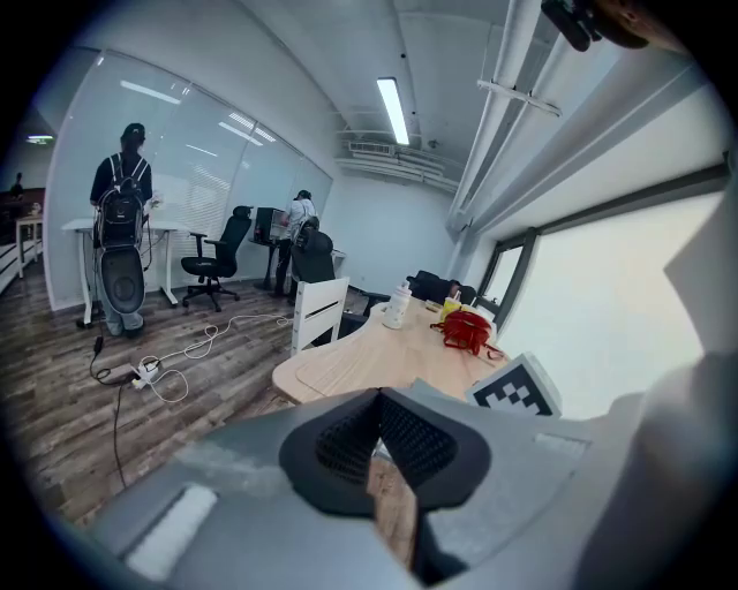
In this picture, how far from the camera is the point at (352, 203)? In meters, please. Number only.
3.58
Estimate how far the point at (389, 339) lies from the point at (217, 282) in the physical scene. In meters, please. Number only.
2.18
What's the distance to the point at (389, 339) from the camera position? In meters, please. Number only.
0.58
What is the depth value of the point at (310, 333)? In meters, please. Number only.
0.60
Which is closest to the camera between the point at (396, 187) and the point at (246, 191)?
point at (246, 191)
need distance the point at (396, 187) to the point at (246, 191)
In meters, please. Number only.
2.79
How far is the point at (247, 190) from me, looking through this camera? In meters, please. Number only.
1.91
